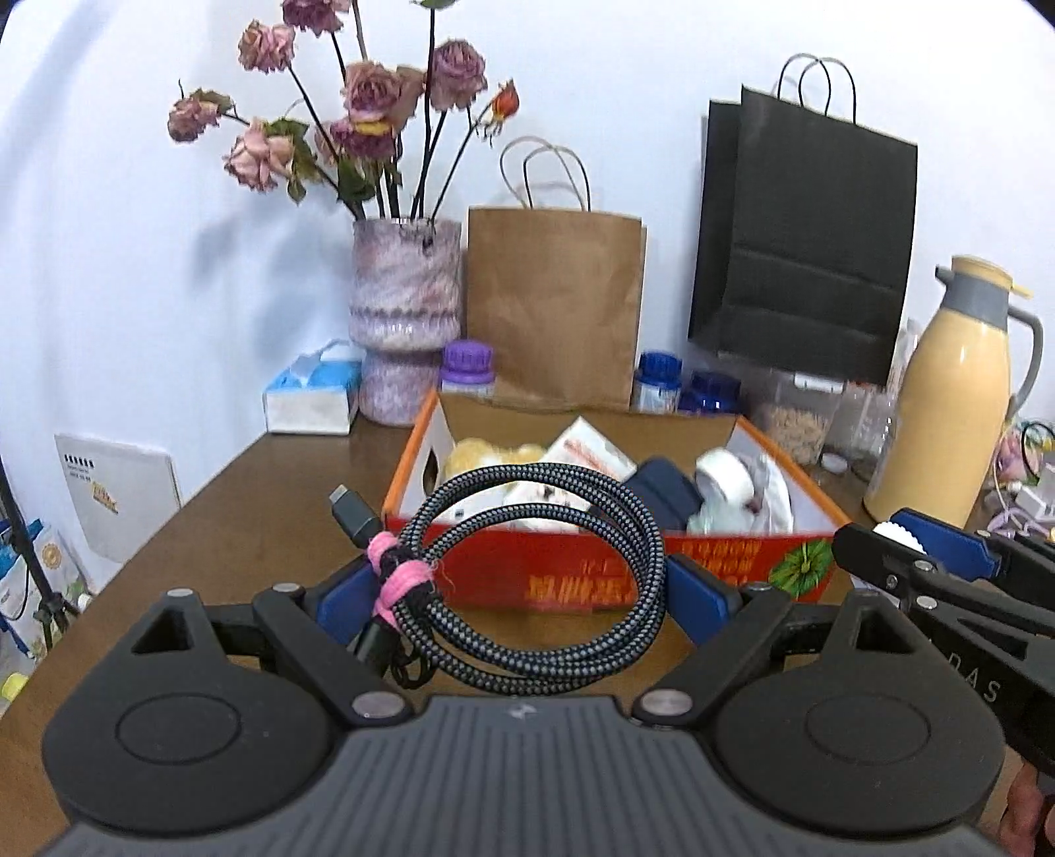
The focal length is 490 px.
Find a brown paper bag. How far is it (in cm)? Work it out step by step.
Location: (551, 278)
Edges: (467, 268), (642, 276)
Size in the image = sqrt((642 - 467)^2 + (276 - 268)^2) = 175 px
Actual size: about 21.1 cm
Depth = focal length * actual size / size in the image = 490 * 21.1 / 175 = 59.1 cm
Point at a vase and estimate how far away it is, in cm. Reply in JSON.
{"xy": [404, 304], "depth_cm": 50.8}
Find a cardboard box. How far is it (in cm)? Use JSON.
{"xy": [514, 569], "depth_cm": 29.6}
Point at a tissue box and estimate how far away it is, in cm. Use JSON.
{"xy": [313, 397], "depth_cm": 52.1}
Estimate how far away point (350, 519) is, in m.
0.151
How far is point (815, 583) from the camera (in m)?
0.319
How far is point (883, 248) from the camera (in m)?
0.449
